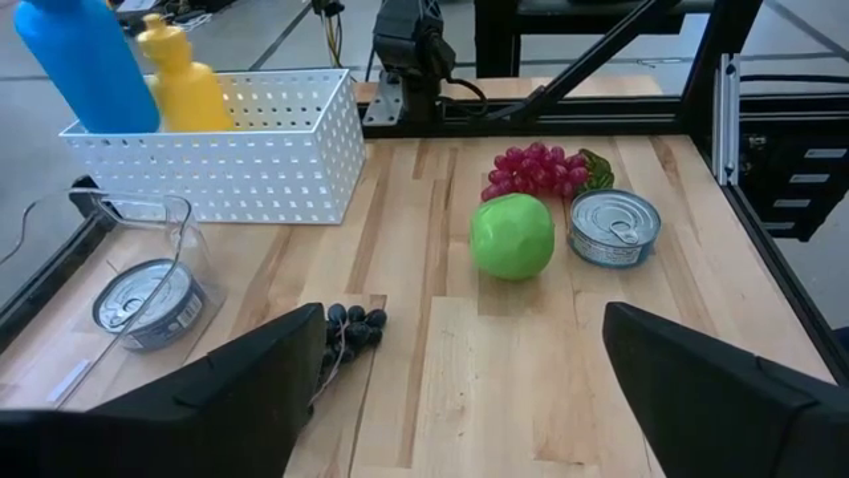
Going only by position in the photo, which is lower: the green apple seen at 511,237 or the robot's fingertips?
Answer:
the robot's fingertips
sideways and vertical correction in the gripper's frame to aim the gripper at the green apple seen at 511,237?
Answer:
right by 2.4 in, down by 2.6 in
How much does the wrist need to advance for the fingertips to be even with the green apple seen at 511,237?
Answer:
around 10.1 in
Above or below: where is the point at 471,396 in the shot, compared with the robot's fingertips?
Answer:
below
